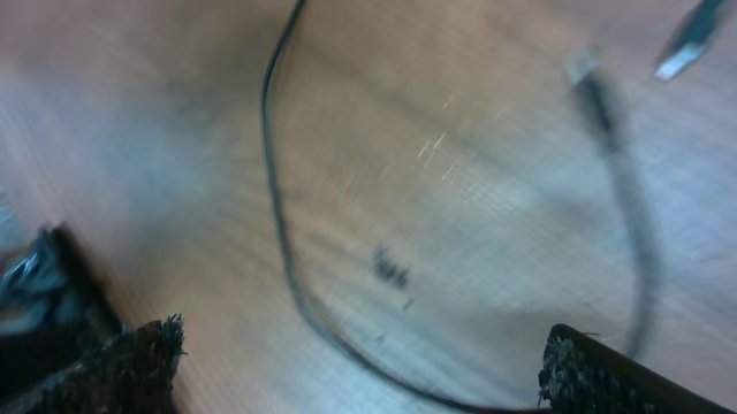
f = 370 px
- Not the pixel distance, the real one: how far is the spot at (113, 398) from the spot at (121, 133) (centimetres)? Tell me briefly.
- Straight line: 36.6 centimeters.
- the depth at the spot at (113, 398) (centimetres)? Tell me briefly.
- About 7.2 centimeters from the camera.
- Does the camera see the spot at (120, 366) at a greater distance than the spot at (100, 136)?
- no
